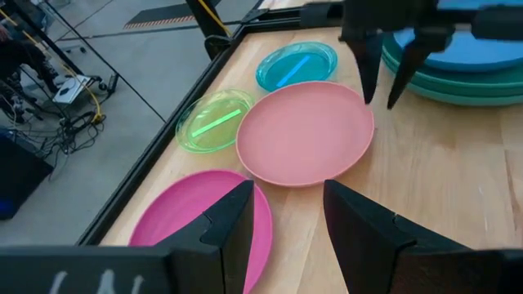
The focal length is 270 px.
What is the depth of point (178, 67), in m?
2.642
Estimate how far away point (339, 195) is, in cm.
8.9
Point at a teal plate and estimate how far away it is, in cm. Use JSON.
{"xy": [500, 82], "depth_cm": 29.8}
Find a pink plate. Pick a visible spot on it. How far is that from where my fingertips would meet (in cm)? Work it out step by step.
Where the fingertips would meet: at (288, 196), depth ≈ 11.0 cm
Pink plate: at (306, 131), depth ≈ 40.7 cm
Forward = object depth − fingertip depth = 40.7 − 11.0 = 29.7 cm
Right of the fingertips ≈ 5.4 cm
Down from the fingertips ≈ -4.6 cm
Straight-line distance = √(forward² + right² + down²) = √(29.7² + 5.4² + (-4.6)²) = 30.5 cm
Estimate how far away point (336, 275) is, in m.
0.273
